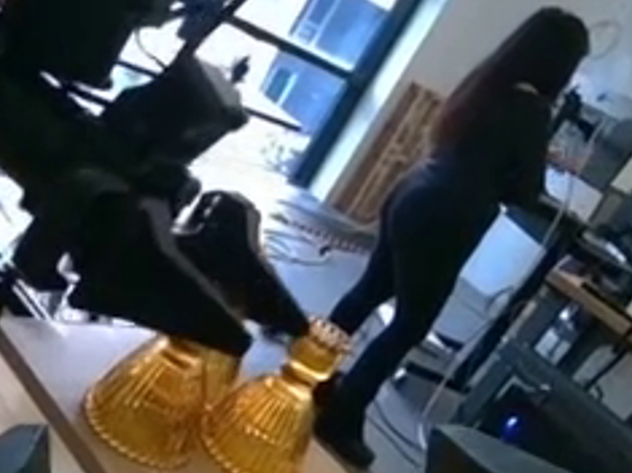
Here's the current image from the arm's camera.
what is the distance from camera to point [372, 151] minus the distance to point [404, 216]
2.56m.
what is the distance from camera to point [326, 154] minus the distance to point [294, 374]
5.07m.
what is the distance from camera to point [321, 65] minus the distance to point [404, 391]
1.48m.
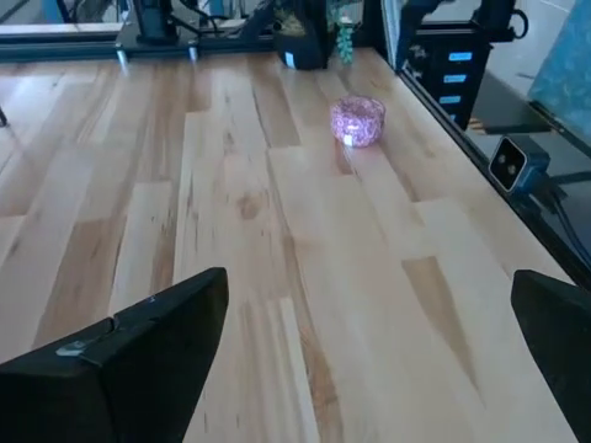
what is the distance from camera to point [195, 62] minus the distance to point [176, 421]
0.58m.
what is the distance from camera to point [514, 27] minus the distance to point [17, 303]
0.42m.
